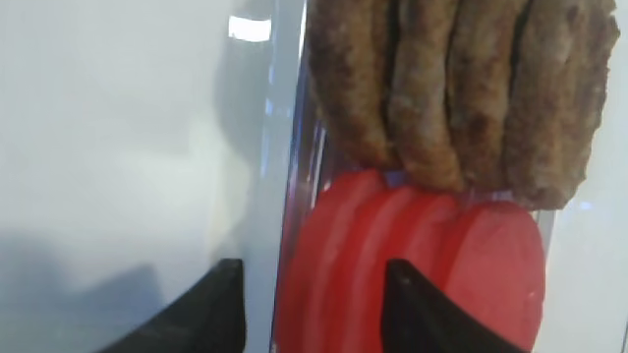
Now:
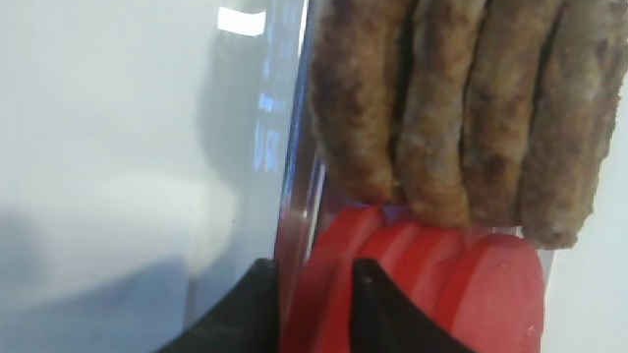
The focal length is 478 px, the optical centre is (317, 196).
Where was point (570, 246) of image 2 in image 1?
[561, 206]
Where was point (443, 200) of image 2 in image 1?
[433, 158]
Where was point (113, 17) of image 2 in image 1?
[137, 9]
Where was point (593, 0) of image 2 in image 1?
out of view
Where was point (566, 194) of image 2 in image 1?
[546, 149]
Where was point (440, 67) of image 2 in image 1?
[423, 33]
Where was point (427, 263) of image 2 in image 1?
[423, 221]
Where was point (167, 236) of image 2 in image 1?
[188, 206]
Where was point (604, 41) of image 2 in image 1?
[575, 7]
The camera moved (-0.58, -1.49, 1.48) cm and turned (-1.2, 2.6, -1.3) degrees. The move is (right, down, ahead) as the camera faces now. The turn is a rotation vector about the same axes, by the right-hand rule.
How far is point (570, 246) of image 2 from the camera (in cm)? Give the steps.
Same point in image 1: (561, 206)
Lens distortion: small
Without the rotation = (561, 206) rotated by (1.2, -2.6, 1.3) degrees = (534, 201)
Disparity in y = 201 − 246 = -45 px
Pixels from centre = 201 − 196 = 5 px
Depth = (focal length × move down − pixels from centre × move ahead) ÷ disparity = (478 × (-1.49) − 5 × 1.48) ÷ (-45) = (-712.22 − 7.4) ÷ (-45) = -719.62 ÷ (-45) = 16.0 cm
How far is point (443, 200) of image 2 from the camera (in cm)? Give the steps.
Same point in image 1: (433, 158)
Lens distortion: small
Without the rotation = (433, 158) rotated by (1.2, -2.6, 1.3) degrees = (411, 151)
Disparity in y = 151 − 200 = -49 px
Pixels from centre = 151 − 196 = -45 px
Depth = (focal length × move down − pixels from centre × move ahead) ÷ disparity = (478 × (-1.49) − (-45) × 1.48) ÷ (-49) = (-712.22 − (-66.6)) ÷ (-49) = -645.62 ÷ (-49) = 13.2 cm
